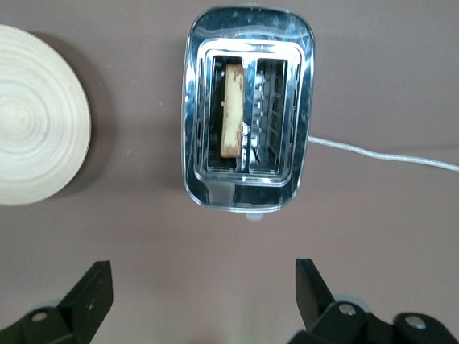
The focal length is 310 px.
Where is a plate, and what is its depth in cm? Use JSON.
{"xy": [28, 118], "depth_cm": 54.1}
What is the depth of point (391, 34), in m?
0.520
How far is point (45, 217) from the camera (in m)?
0.595
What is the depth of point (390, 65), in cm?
53.1
